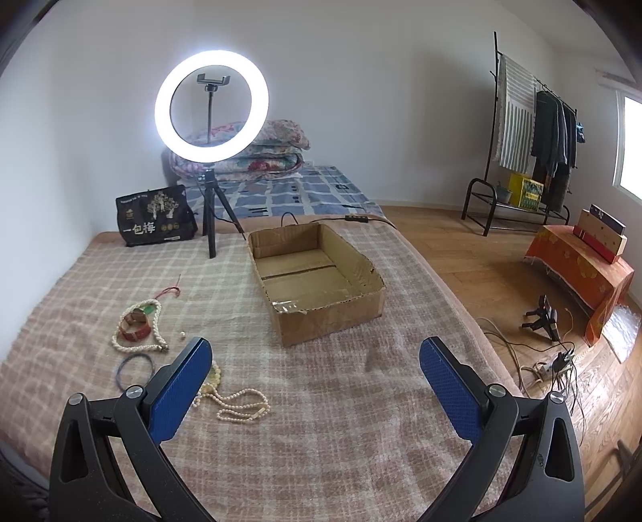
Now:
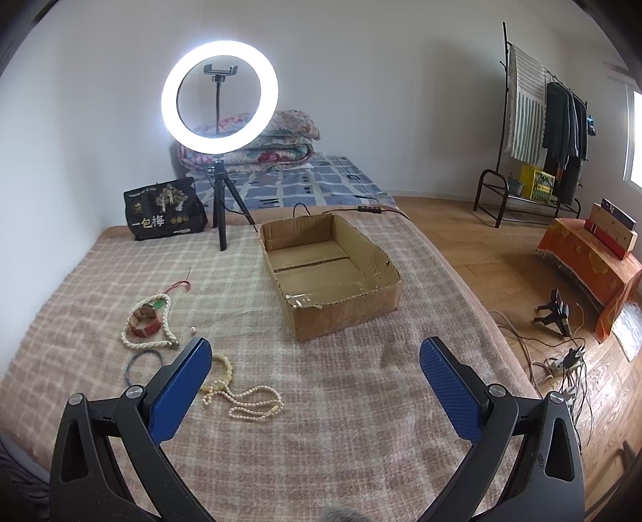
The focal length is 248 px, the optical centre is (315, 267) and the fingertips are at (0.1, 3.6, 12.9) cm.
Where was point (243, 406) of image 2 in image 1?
[231, 409]
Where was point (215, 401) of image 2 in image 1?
[203, 404]
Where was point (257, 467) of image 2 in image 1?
[245, 468]
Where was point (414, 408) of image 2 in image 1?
[399, 411]
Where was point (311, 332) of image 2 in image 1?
[297, 337]
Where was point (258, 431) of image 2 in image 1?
[245, 433]
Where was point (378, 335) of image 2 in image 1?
[362, 341]
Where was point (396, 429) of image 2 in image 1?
[381, 430]
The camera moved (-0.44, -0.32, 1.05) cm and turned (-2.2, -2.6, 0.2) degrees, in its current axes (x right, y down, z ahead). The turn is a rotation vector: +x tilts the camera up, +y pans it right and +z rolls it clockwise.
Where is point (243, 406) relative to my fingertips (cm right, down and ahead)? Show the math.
Same point in image 1: (231, 409)
Lens distortion: too large to triangulate
Estimated depth ≈ 24.1 cm
Right of the camera ≈ -8.2 cm
Down from the camera ≈ 15.9 cm
From the fingertips = (right, down, depth) - fingertips = (-8.2, 15.9, 24.1) - (0.1, 3.6, 12.9) = (-8.3, 12.3, 11.2) cm
If I closed now, would that point be between the fingertips? no
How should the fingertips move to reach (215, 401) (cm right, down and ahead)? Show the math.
Same point in image 1: (203, 404)
Lens distortion: too large to triangulate
Estimated depth ≈ 24.3 cm
Right of the camera ≈ -11.8 cm
Down from the camera ≈ 15.8 cm
From the fingertips = (right, down, depth) - fingertips = (-11.8, 15.8, 24.3) - (0.1, 3.6, 12.9) = (-11.9, 12.2, 11.4) cm
If I closed now, would that point be between the fingertips? no
